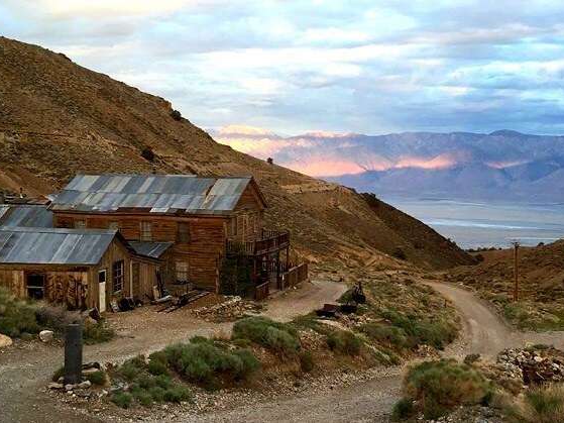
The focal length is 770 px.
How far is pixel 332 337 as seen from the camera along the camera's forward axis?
1055 inches

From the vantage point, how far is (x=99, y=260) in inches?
1116

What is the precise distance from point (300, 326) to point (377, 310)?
317 inches

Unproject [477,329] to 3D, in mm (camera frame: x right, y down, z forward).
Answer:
(9678, 5837, 37745)

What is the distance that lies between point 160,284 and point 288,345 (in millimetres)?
11250

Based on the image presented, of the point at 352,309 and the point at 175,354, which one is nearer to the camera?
the point at 175,354

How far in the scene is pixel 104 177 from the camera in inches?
1537

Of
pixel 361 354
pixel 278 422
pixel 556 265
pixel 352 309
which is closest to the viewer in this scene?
pixel 278 422

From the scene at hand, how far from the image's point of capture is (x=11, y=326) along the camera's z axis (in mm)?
22848

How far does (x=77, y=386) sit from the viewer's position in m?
18.0

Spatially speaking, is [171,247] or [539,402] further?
[171,247]

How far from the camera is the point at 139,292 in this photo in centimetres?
3212

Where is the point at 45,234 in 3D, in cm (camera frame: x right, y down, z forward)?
(-925, 91, 3013)

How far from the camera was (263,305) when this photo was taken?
3358cm

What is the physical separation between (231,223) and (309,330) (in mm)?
9360

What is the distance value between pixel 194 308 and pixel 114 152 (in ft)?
149

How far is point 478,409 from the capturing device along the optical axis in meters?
17.9

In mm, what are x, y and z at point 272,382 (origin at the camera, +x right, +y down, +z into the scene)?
(-265, 4992, 22428)

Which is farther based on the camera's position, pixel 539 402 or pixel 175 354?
pixel 175 354

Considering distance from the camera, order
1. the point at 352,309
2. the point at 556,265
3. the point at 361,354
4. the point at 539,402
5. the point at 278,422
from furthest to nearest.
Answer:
the point at 556,265, the point at 352,309, the point at 361,354, the point at 278,422, the point at 539,402

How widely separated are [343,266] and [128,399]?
4188cm

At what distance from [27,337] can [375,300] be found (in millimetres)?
19972

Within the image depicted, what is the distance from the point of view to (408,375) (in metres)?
20.6
